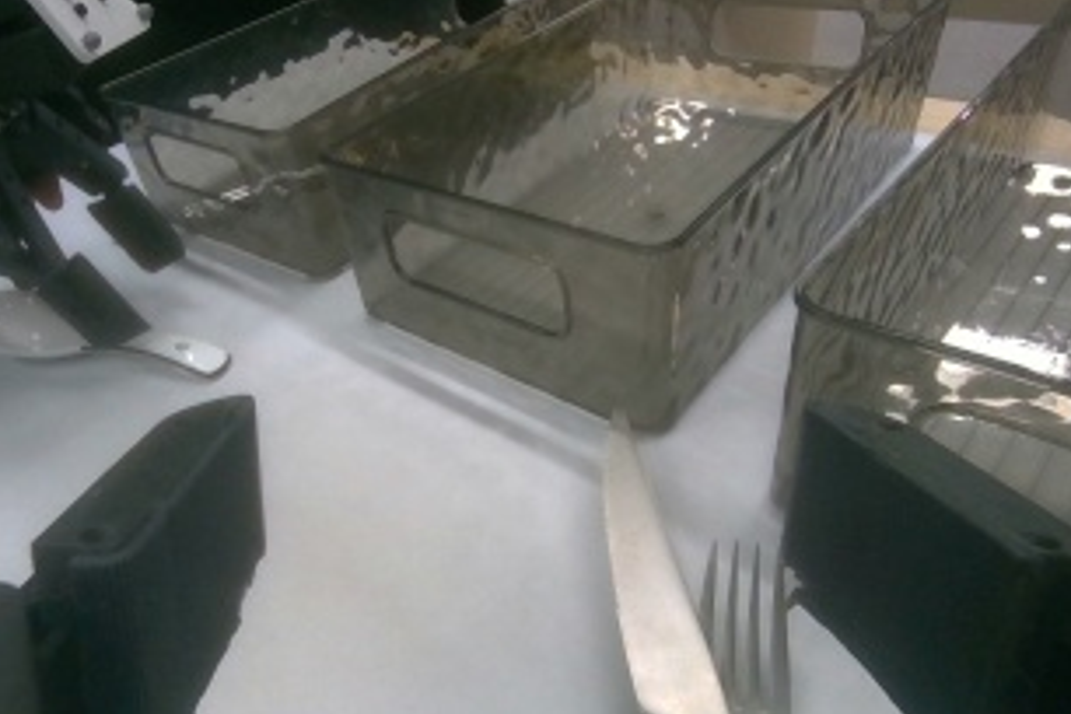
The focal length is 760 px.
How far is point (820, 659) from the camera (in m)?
0.196
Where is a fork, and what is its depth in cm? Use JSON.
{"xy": [750, 670], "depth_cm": 19.6}
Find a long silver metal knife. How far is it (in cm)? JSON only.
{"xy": [673, 673], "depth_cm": 18.6}
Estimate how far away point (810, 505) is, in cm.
9.2
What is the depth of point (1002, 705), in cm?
6.8
